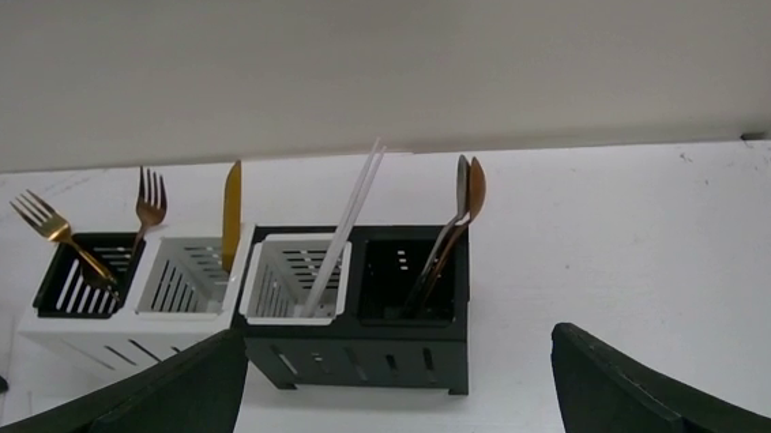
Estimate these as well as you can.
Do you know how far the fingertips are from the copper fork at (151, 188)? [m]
0.385
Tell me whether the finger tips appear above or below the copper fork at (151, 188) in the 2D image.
below
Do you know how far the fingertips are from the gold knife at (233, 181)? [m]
0.341
